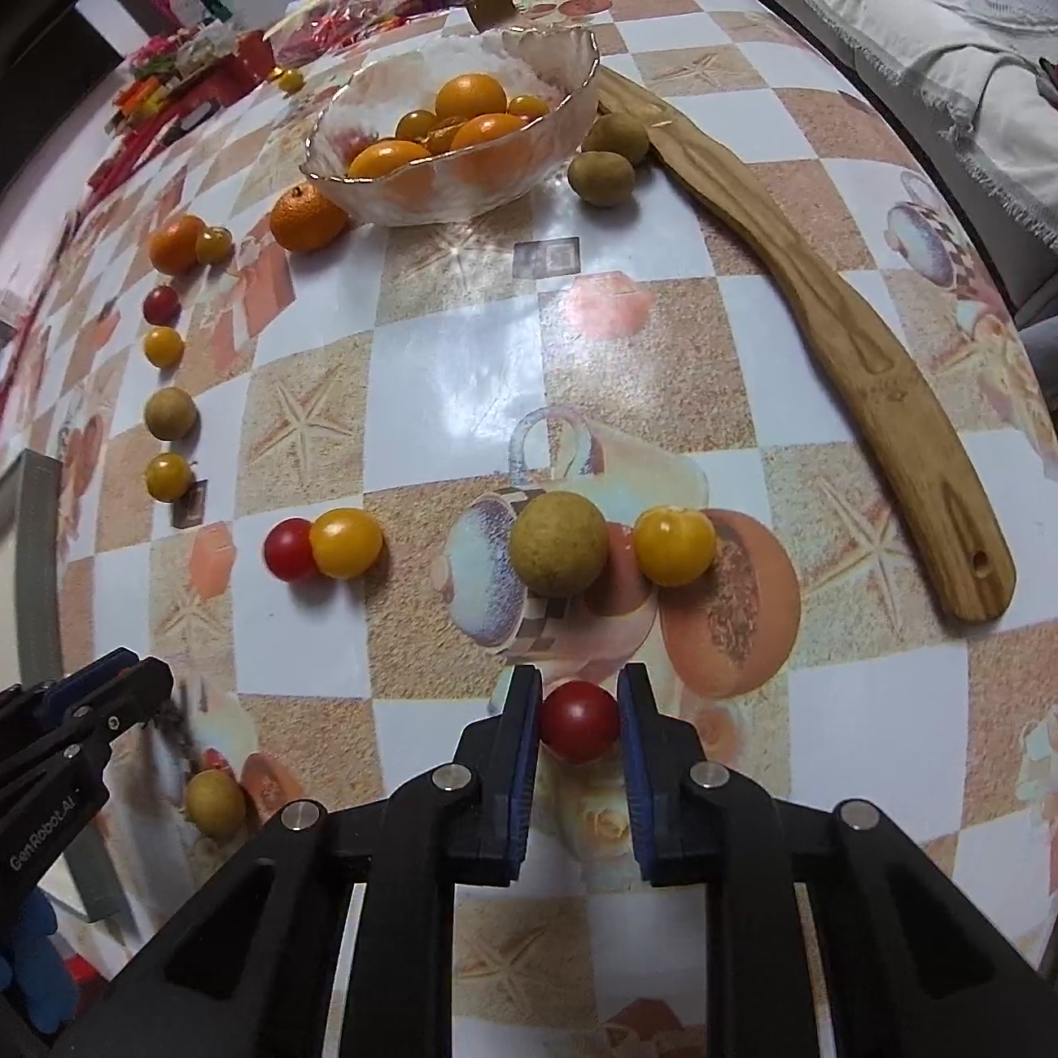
What displacement of the wooden spatula at (894, 405), in camera-frame left/right, up/down and forward/back, would make it coincide with the fruit at (558, 545)? Answer in cm.
left: 10.0 centimeters, then down: 4.3 centimeters, then back: 0.4 centimeters
Is the fruit at (558, 545) slimmer than 1 centimeter? Write 1 for yes and 0 for no.
0
